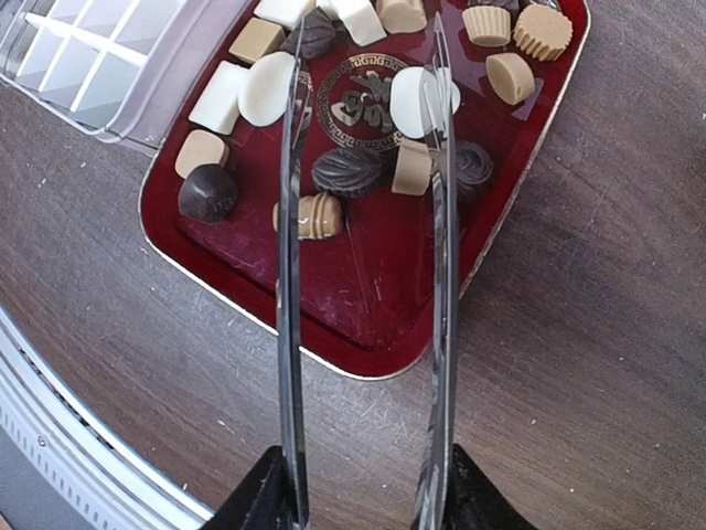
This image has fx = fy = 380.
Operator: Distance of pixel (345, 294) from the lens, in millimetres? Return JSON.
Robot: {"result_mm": 181}
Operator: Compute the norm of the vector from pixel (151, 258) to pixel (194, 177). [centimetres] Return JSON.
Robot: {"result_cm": 7.3}
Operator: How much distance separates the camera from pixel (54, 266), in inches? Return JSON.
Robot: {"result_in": 8.3}
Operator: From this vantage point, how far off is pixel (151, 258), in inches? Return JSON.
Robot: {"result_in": 7.8}
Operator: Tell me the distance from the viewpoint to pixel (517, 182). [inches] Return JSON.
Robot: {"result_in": 5.9}
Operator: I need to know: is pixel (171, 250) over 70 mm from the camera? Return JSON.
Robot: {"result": true}
